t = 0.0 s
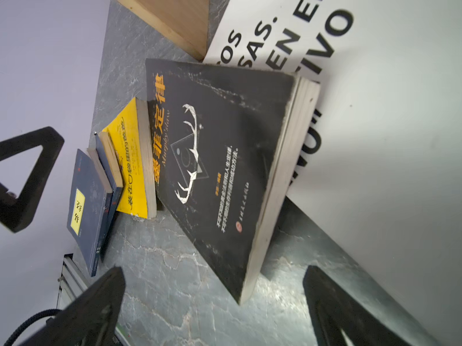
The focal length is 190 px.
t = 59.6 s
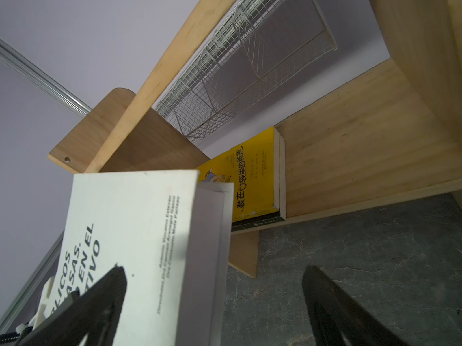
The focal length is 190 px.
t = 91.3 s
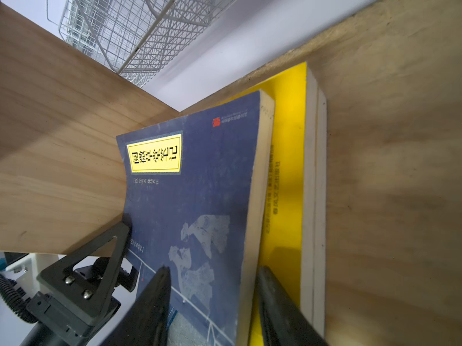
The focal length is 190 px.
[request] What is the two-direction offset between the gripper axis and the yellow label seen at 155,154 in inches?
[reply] left: 2.1, up: 0.6
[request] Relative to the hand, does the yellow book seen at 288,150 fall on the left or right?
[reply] right
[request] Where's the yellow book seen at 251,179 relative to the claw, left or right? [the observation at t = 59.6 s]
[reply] right
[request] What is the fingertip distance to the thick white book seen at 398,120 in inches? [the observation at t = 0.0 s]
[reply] 4.3
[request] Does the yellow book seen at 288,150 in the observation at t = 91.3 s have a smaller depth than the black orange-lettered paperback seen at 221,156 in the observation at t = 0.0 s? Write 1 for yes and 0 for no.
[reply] 1
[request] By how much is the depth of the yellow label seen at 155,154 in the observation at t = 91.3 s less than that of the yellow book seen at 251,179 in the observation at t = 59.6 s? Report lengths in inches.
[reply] 4.5
